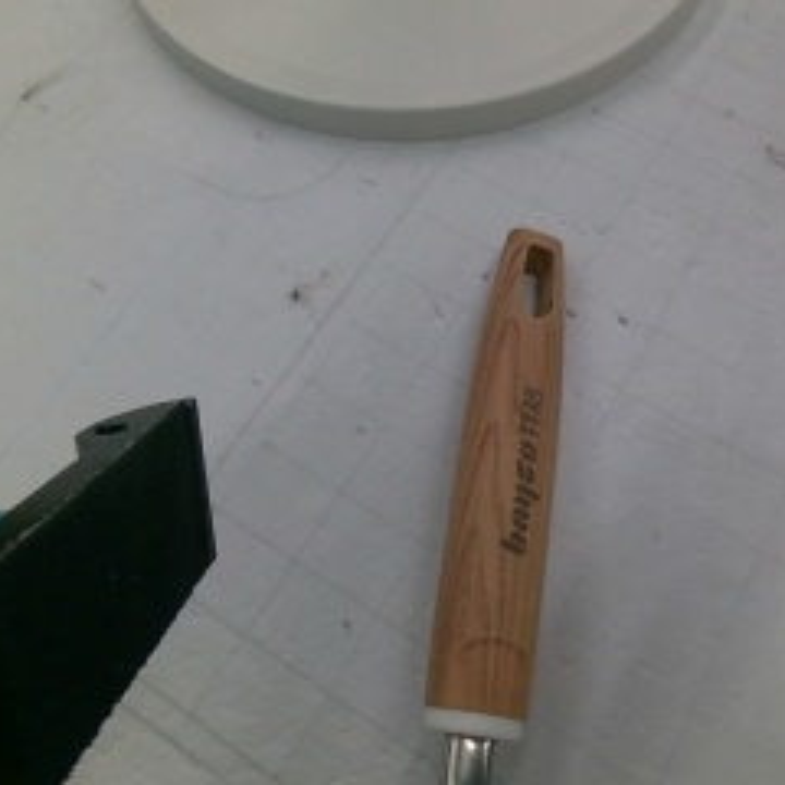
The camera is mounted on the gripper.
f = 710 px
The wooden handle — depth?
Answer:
around 15 centimeters
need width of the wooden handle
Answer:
around 2 centimeters
